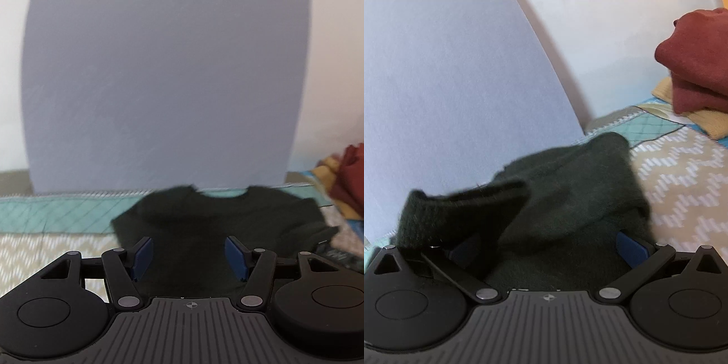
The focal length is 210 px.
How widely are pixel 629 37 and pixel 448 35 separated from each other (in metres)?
0.356

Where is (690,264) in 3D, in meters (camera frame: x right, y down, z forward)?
(0.059, 0.033, 0.065)

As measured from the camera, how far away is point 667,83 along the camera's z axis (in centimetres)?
32.4

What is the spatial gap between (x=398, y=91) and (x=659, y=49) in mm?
421

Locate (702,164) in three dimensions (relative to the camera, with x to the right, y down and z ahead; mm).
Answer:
(166, -19, 177)

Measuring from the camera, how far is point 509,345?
0.037m

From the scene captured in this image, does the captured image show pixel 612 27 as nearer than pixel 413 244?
No

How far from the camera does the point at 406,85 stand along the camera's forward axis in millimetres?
286

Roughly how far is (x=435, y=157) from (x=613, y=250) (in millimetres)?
335

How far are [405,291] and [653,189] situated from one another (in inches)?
7.90

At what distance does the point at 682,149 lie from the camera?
20.8 cm

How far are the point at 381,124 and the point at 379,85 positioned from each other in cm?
8.0

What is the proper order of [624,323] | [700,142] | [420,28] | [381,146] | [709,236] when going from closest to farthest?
[624,323], [709,236], [700,142], [420,28], [381,146]

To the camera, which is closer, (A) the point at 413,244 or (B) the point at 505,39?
(A) the point at 413,244

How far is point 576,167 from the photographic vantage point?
212mm

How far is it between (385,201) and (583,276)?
45.6cm

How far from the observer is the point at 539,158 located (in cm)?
26.4

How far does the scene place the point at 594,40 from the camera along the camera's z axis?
0.343 m

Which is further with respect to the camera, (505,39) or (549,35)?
(549,35)

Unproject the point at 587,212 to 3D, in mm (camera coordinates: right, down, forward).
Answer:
(32, 23, 160)

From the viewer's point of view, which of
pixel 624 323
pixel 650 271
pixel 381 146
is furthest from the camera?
pixel 381 146

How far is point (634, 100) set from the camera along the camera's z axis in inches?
15.96

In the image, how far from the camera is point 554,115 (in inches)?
12.69
